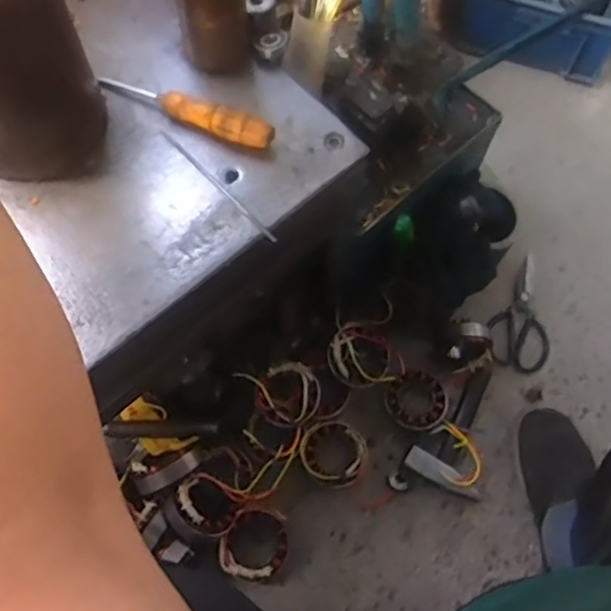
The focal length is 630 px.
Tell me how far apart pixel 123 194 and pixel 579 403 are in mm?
733

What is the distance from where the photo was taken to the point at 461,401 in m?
0.941

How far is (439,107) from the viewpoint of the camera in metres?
0.717

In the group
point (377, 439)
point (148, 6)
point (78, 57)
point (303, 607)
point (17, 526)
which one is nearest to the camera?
point (17, 526)

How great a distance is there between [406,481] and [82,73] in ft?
2.166

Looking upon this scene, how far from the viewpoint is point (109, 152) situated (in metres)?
0.588

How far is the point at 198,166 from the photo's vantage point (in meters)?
0.580

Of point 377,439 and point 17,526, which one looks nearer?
point 17,526

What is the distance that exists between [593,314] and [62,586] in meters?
0.976

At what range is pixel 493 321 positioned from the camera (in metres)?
0.974

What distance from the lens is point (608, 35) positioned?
1080 mm

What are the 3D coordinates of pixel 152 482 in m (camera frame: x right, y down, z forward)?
(-0.186, 0.215, 0.785)

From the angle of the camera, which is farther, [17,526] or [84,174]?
[84,174]

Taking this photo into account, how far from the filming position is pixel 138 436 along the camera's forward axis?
0.826 meters

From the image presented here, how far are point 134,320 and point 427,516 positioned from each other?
1.808 feet

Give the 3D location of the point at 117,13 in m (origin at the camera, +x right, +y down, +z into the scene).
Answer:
(-0.195, -0.302, 0.650)

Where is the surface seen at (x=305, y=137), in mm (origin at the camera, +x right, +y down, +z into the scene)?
(0, -161, 602)

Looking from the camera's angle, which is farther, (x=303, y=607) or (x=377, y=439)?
(x=377, y=439)

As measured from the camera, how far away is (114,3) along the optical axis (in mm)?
653

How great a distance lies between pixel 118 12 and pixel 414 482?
2.288ft

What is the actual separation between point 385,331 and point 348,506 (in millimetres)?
252

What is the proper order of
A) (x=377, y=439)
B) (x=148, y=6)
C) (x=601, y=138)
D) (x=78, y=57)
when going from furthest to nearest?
(x=601, y=138)
(x=377, y=439)
(x=148, y=6)
(x=78, y=57)

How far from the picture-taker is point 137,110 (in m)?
0.612
